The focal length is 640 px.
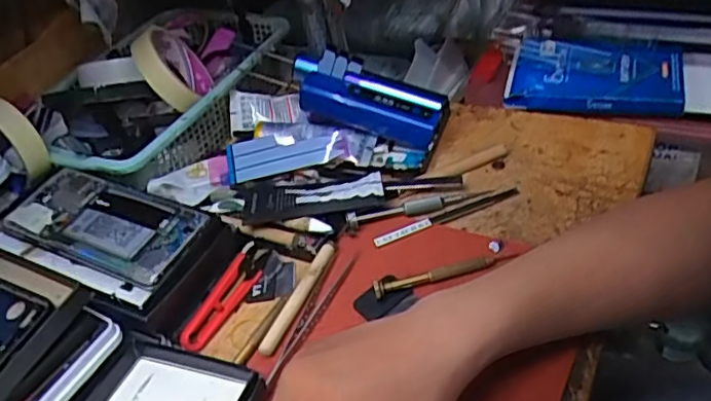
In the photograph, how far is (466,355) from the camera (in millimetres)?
340

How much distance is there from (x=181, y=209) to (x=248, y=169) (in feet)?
0.313

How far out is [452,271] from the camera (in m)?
0.465

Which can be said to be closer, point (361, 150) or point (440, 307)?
point (440, 307)

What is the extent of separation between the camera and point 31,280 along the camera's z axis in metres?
0.426

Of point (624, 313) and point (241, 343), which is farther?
point (241, 343)

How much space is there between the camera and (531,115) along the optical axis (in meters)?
0.584

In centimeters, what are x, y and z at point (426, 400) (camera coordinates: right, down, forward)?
(3.7, 10.3, 33.1)

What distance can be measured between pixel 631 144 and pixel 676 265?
17.1cm

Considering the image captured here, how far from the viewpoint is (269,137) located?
57.7cm

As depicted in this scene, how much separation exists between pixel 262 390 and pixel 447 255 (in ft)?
0.543

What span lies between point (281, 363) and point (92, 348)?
12.3 cm

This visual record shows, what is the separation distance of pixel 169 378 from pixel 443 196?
251 millimetres

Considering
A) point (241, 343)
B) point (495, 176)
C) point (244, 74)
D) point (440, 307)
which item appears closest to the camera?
point (440, 307)

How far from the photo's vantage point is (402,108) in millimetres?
559

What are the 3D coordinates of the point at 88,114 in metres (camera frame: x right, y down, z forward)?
(-0.245, -0.079, 0.588)

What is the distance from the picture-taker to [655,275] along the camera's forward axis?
383 millimetres

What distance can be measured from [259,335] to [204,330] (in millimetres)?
42

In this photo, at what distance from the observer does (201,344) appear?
47.0 cm

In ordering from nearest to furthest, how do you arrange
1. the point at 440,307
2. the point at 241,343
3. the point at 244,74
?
1. the point at 440,307
2. the point at 241,343
3. the point at 244,74

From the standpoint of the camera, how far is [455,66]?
0.780m

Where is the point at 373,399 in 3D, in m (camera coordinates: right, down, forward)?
(0.009, 0.100, 0.323)

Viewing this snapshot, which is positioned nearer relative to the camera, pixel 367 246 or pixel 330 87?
pixel 367 246
